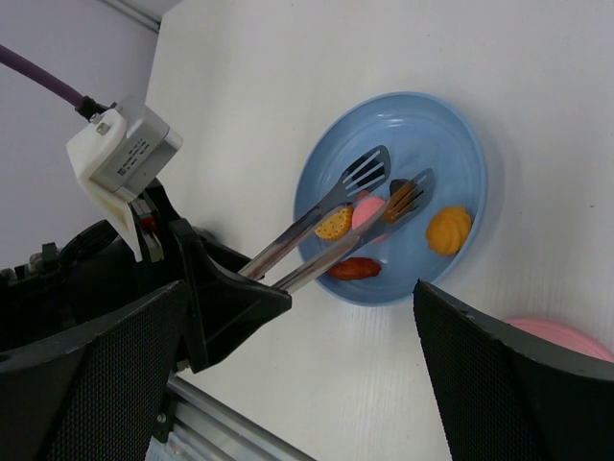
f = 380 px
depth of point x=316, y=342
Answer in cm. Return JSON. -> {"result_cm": 39.4}
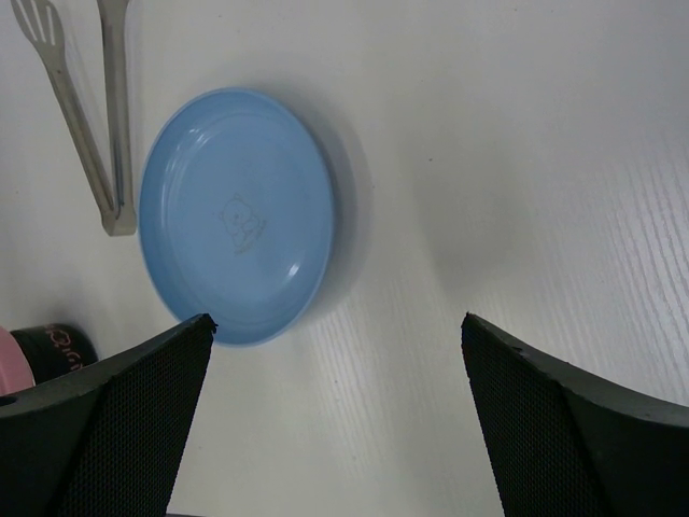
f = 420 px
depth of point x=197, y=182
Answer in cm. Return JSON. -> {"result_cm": 36.3}
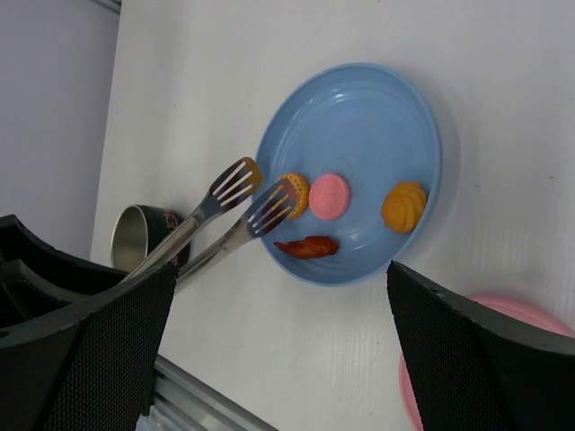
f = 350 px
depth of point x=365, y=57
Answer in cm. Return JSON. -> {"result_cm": 33.0}
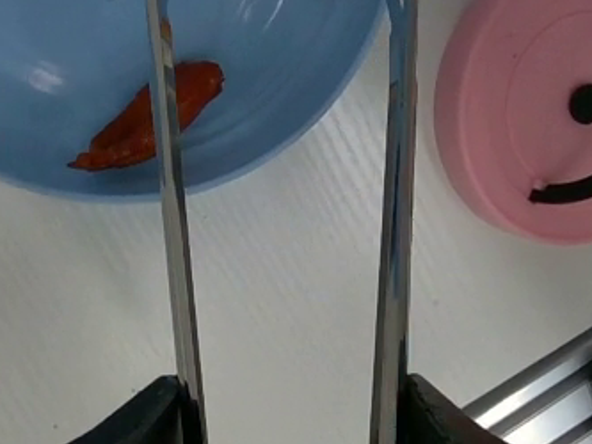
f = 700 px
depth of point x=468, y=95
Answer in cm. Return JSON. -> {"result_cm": 28.5}
